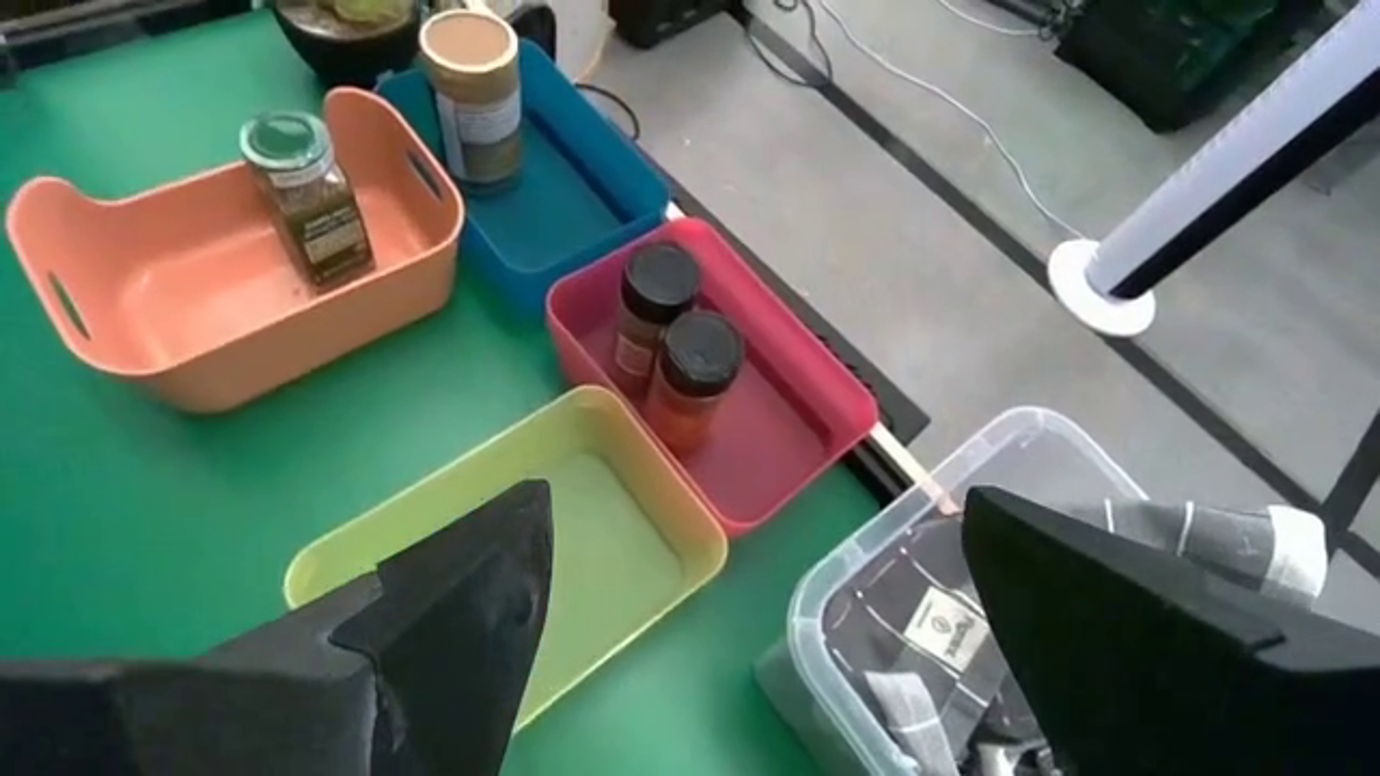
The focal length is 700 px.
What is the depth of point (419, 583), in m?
0.070
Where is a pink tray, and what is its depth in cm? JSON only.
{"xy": [184, 309], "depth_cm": 43.3}
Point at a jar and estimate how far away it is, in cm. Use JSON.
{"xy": [701, 356], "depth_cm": 36.8}
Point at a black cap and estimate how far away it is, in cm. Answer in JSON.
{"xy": [658, 272], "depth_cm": 38.8}
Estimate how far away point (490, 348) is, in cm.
46.6
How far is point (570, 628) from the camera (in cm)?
39.2
